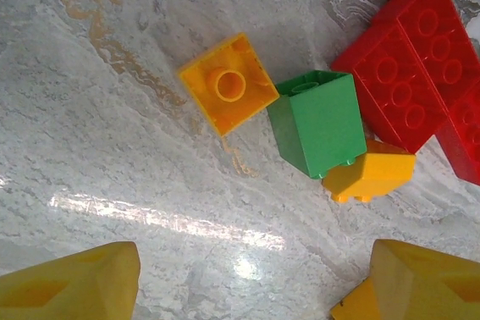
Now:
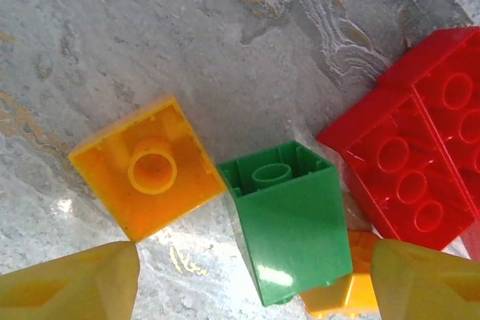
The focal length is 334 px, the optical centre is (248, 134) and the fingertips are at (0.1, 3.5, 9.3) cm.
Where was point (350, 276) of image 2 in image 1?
[365, 155]
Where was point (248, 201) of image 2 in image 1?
[296, 99]
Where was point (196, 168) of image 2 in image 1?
[258, 82]
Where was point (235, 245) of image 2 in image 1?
[278, 152]
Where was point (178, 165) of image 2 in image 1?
[246, 80]
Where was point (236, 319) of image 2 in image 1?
[281, 212]
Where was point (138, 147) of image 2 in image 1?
[220, 68]
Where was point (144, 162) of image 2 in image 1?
[224, 79]
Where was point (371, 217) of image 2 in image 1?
[374, 126]
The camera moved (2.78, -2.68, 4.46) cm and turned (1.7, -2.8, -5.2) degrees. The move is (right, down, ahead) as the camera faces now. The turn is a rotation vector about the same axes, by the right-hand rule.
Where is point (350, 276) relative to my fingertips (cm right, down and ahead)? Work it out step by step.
Match in image 1: (365, 155)
Lens distortion: small
Corrected for the turn = (365, 155) rotated by (-1.7, 2.8, 5.2) degrees = (381, 177)
Disparity in y = 177 - 276 = -99 px
Pixels from centre = 177 - 134 = 43 px
Depth = (focal length · move down - pixels from centre · move ahead) / disparity = (334 · (-2.68) - 43 · 4.46) / (-99) = (-895.12 - 191.78) / (-99) = -1086.9 / (-99) = 11.0 cm
Right of the camera = (x - centre x) · depth / focal length = (350 - 248) · 11.0 / 334 = 3.4 cm
Down from the camera = (y - centre y) · depth / focal length = (276 - 134) · 11.0 / 334 = 4.7 cm
From the fingertips = (right, down, depth) - fingertips = (3.4, 4.7, 11.0) - (0.1, 3.5, 9.3) = (3.3, 1.2, 1.7) cm
Would closing now pinch that exact spot? no
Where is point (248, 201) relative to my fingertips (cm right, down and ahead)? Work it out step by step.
Match in image 1: (296, 99)
Lens distortion: small
Corrected for the turn = (296, 99) rotated by (-1.7, 2.8, 5.2) degrees = (315, 114)
Disparity in y = 114 - 201 = -87 px
Pixels from centre = 114 - 134 = -20 px
Depth = (focal length · move down - pixels from centre · move ahead) / disparity = (334 · (-2.68) - (-20) · 4.46) / (-87) = (-895.12 - (-89.2)) / (-87) = -805.92 / (-87) = 9.3 cm
Right of the camera = (x - centre x) · depth / focal length = (248 - 248) · 9.3 / 334 = 0.0 cm
Down from the camera = (y - centre y) · depth / focal length = (201 - 134) · 9.3 / 334 = 1.9 cm
From the fingertips = (right, down, depth) - fingertips = (0.0, 1.9, 9.3) - (0.1, 3.5, 9.3) = (-0.1, -1.6, 0.0) cm
Would closing now pinch that exact spot? maybe
